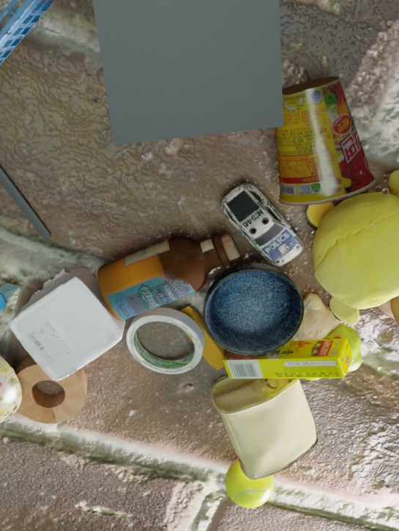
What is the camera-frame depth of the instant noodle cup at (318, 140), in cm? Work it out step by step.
Edge pixels: (326, 77), (325, 202)
True size across the view ≈ 12.8 cm
Apparent size = √((326 − 325)² + (202 − 77)²) = 125 px
Focal length ≈ 680 px
Distance from the camera = focal length × true size / apparent size = 680 × 12.8 / 125 = 69.6 cm
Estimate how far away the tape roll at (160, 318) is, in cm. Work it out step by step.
Edge pixels: (125, 340), (205, 340)
True size across the view ≈ 9.6 cm
Apparent size = 205 − 125 = 80 px
Distance from the camera = focal length × true size / apparent size = 680 × 9.6 / 80 = 81.6 cm
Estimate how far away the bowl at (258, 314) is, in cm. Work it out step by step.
Edge pixels: (202, 308), (303, 308)
True size across the view ≈ 11.7 cm
Apparent size = 303 − 202 = 101 px
Distance from the camera = focal length × true size / apparent size = 680 × 11.7 / 101 = 78.8 cm
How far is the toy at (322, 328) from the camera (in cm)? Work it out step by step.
Edge pixels: (300, 325), (362, 361)
True size across the view ≈ 8.7 cm
Apparent size = √((362 − 300)² + (361 − 325)²) = 72 px
Distance from the camera = focal length × true size / apparent size = 680 × 8.7 / 72 = 82.2 cm
